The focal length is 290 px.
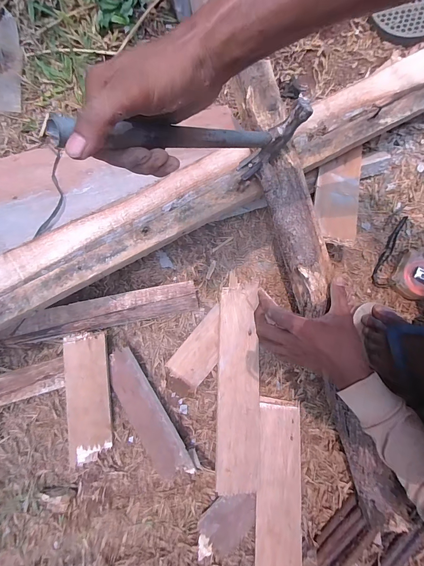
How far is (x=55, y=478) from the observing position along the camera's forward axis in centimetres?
52.2

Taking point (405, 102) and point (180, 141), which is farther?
point (405, 102)

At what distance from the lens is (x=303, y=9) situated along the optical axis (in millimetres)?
198

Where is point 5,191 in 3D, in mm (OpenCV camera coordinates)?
(-381, -170, 537)

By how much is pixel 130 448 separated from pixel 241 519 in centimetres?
22.6

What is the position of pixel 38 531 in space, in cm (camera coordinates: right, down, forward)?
(-30.7, 44.1, 51.5)

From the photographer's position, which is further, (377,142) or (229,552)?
(377,142)

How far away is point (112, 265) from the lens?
449mm

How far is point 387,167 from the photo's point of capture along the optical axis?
2.004 feet

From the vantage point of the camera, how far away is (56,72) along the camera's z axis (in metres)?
0.692

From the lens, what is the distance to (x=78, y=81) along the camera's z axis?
680 millimetres

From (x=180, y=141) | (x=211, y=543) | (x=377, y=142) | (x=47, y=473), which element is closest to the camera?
(x=180, y=141)

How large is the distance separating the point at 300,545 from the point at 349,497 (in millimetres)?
117

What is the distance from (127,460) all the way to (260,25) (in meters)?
0.621

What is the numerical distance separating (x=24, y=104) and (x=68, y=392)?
2.183ft

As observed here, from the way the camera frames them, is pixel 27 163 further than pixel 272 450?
Yes

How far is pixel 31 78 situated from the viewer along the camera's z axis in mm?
694

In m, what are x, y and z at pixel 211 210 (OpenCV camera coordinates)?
(-0.001, -0.118, 0.471)

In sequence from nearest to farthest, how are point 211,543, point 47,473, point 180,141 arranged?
1. point 180,141
2. point 211,543
3. point 47,473

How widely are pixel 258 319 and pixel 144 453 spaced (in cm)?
32.7

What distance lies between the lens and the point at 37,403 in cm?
56.4

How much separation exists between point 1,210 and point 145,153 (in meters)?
0.418

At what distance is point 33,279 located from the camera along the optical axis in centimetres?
43.8
